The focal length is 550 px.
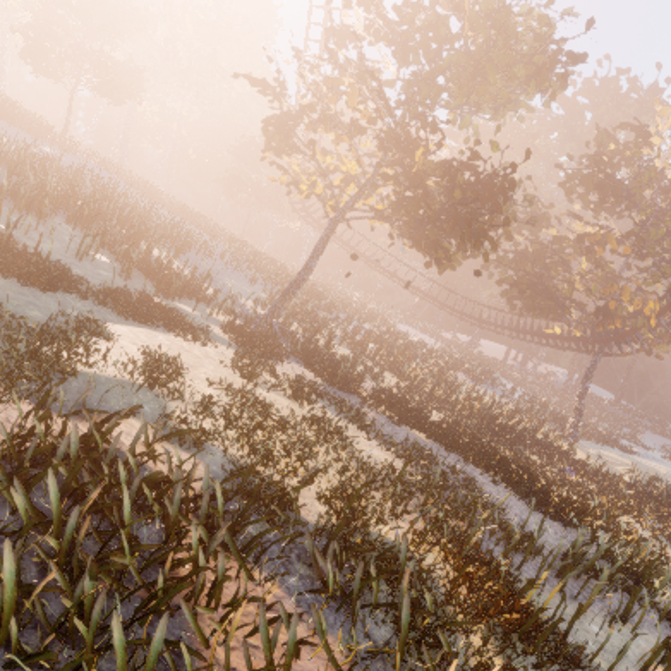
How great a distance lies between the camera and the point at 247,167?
5798 centimetres

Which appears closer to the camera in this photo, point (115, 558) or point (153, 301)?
point (115, 558)

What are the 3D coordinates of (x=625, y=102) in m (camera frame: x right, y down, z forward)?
(35.28, -27.65, 74.79)

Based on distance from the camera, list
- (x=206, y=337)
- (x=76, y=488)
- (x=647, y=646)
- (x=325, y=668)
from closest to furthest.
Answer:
(x=325, y=668)
(x=76, y=488)
(x=647, y=646)
(x=206, y=337)

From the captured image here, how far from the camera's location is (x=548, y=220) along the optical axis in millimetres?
36301

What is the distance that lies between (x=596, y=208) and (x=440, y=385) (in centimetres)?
1556

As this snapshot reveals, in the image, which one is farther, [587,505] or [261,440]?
[587,505]

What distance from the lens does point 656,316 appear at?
3195cm

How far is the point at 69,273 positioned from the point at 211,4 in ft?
175

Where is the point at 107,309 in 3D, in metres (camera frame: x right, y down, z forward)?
(-6.13, -0.59, 14.62)

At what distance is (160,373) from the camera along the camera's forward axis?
11728mm

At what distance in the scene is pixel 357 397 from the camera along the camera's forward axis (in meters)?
19.6

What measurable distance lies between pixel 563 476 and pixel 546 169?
66301mm

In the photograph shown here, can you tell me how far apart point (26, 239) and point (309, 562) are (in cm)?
1416

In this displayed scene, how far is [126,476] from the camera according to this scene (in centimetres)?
669

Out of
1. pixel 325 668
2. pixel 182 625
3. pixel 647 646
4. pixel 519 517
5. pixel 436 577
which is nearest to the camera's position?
pixel 182 625

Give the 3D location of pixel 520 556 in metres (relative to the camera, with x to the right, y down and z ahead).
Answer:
(3.98, 4.84, 11.50)

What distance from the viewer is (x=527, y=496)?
55.9 ft

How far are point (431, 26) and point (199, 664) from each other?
21747 mm

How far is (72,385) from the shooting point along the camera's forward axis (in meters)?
9.12

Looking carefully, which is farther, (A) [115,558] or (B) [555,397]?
(B) [555,397]

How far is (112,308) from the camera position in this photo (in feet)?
48.5

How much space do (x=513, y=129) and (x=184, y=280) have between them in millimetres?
54540
